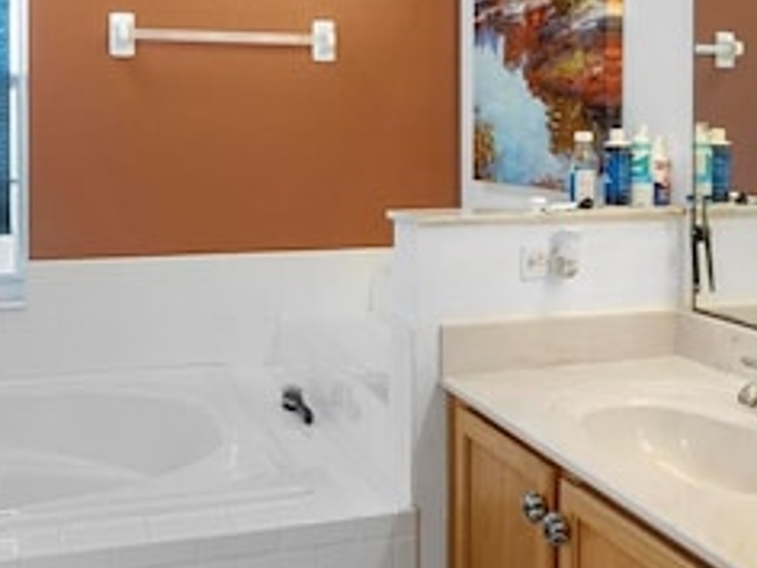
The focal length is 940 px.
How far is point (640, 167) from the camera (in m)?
2.00
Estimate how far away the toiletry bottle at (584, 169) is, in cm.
217.8
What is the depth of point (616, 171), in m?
2.02
